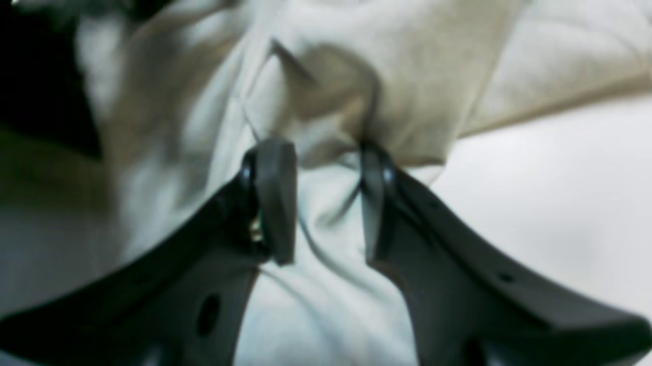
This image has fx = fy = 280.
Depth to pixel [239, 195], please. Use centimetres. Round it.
9
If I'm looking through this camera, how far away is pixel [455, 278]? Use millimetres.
62
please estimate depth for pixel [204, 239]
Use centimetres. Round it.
7
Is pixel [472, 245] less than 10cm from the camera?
Yes.
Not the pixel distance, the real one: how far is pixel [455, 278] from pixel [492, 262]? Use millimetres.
9
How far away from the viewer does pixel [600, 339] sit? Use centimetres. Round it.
4
